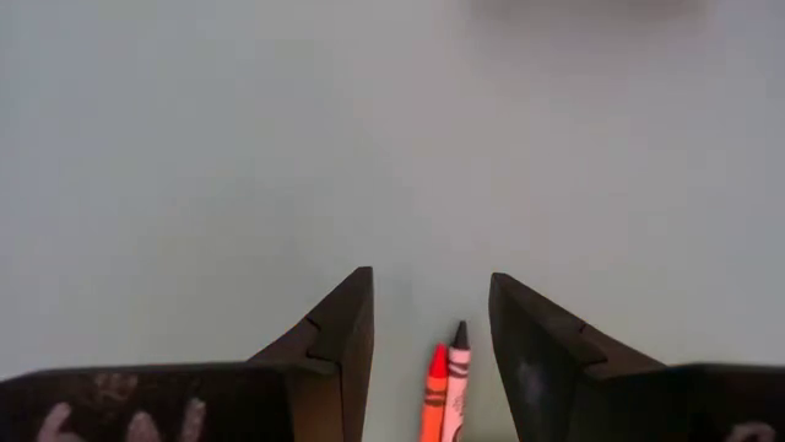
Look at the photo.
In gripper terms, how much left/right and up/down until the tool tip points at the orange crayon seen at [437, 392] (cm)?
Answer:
0.5 right / 6.4 down
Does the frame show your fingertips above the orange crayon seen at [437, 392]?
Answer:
yes
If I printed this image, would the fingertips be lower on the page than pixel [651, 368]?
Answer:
no
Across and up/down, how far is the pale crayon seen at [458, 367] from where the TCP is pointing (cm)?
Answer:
1.4 right / 5.5 down
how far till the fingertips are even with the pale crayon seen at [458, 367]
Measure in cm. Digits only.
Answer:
3.4
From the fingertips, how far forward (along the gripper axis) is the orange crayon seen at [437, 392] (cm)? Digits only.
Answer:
3.0
